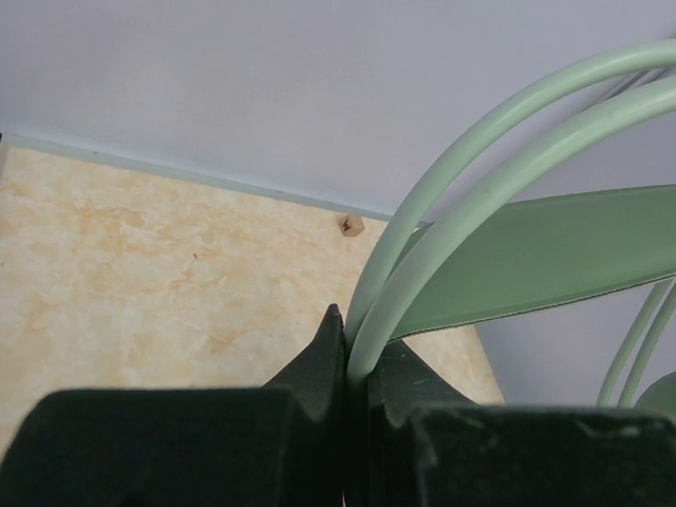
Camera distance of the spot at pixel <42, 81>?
53.5cm from the camera.
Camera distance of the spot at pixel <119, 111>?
59.3cm from the camera.
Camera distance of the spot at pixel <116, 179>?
61.8cm from the camera.
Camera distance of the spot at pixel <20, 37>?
48.6cm from the camera.
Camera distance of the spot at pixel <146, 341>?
52.8cm from the camera.
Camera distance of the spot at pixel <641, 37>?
69.7cm from the camera.
